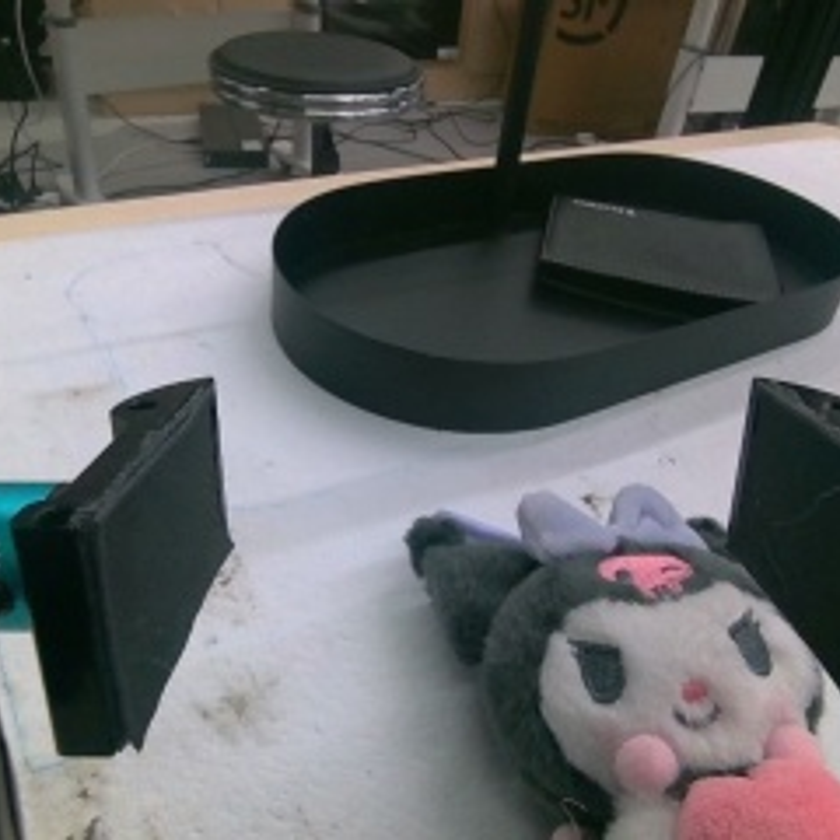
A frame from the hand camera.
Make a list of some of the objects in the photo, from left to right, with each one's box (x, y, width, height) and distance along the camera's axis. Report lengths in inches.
black box: [200, 105, 70, 63], 84.5 in
black round stool: [210, 32, 214, 143], 40.2 in
cardboard box: [528, 0, 165, 140], 101.3 in
black box: [539, 196, 241, 119], 14.1 in

